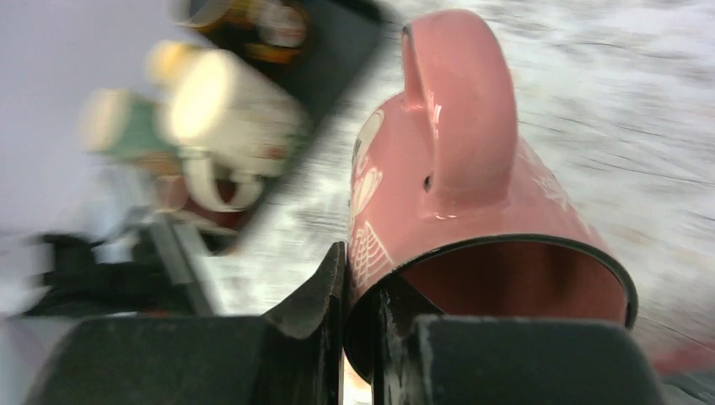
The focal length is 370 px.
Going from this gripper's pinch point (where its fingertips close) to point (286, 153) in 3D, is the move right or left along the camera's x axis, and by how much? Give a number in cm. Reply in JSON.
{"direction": "left", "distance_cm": 8.2}

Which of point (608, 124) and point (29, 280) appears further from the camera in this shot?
point (29, 280)

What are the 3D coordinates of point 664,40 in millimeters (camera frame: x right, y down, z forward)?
(221, -121, 263)

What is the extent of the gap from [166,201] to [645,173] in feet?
1.363

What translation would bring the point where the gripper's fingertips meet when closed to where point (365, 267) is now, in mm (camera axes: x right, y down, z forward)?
(2, -2, -48)

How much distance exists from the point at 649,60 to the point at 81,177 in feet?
2.693

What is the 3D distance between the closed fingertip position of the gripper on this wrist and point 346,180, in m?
0.229

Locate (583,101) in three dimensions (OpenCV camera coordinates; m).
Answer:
(0.172, -0.081, 0.281)

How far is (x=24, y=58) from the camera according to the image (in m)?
0.498

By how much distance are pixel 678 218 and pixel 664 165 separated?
0.037 m

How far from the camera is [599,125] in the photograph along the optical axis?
10.69 inches

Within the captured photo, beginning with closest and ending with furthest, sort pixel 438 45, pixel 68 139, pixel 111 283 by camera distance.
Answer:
pixel 438 45 < pixel 111 283 < pixel 68 139

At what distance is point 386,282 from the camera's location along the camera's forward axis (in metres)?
0.097

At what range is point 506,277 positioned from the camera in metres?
0.154

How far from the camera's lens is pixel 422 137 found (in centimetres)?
11.4

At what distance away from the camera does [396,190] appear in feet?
0.353

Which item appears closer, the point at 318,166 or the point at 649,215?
the point at 649,215

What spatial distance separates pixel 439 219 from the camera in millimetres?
93

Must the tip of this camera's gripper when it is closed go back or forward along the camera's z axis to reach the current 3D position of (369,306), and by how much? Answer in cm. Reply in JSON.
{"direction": "back", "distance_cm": 6.5}

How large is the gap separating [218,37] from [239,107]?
10.8 cm

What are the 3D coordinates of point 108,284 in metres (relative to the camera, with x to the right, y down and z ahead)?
(-0.288, 0.089, 0.412)

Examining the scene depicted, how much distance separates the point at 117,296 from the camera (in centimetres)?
42.4

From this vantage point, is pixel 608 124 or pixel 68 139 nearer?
pixel 608 124

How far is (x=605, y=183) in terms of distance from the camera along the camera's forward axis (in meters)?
0.262

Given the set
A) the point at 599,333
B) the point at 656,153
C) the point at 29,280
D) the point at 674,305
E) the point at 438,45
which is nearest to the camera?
the point at 599,333

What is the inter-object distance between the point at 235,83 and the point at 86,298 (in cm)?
27.7

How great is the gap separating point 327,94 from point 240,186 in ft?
0.463
